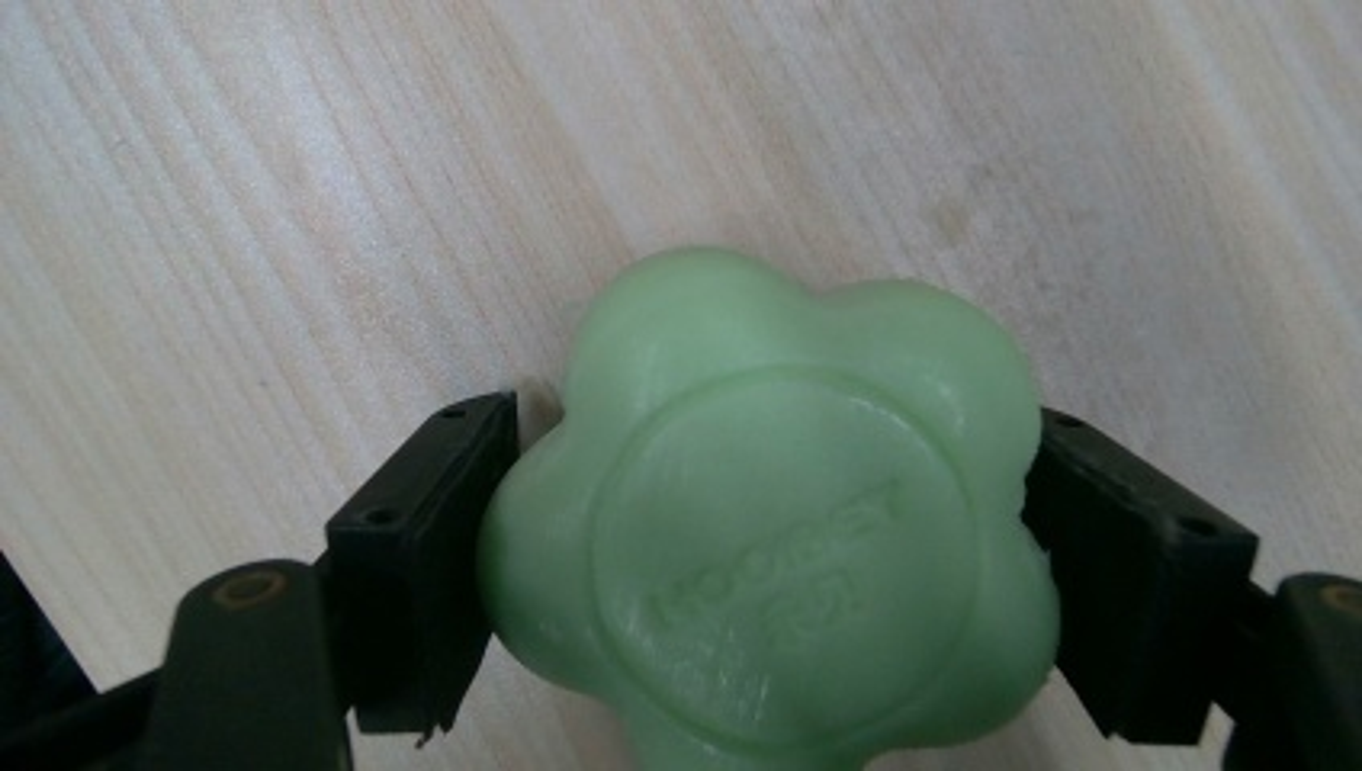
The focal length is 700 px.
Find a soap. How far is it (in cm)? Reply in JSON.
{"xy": [762, 570], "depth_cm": 6.8}
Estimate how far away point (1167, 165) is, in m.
0.098
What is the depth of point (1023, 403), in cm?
6.2
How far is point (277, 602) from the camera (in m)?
0.061
